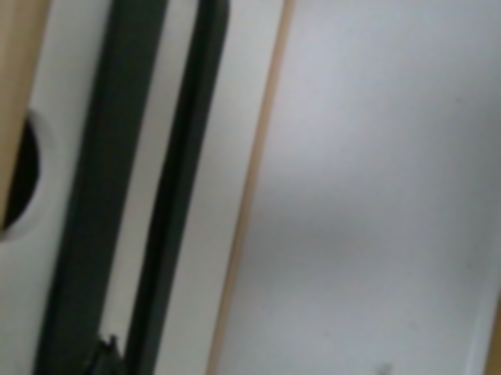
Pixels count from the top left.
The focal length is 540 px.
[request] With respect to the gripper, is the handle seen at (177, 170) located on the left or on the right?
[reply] Left.
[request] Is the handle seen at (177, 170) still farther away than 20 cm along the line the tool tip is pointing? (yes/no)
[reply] No.
